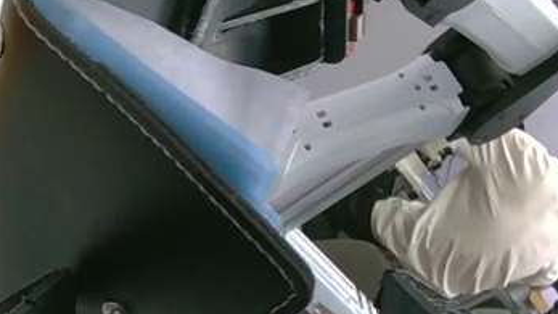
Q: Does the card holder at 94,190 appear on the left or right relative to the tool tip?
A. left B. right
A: A.
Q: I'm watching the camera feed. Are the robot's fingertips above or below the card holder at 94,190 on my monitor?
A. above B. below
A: B.
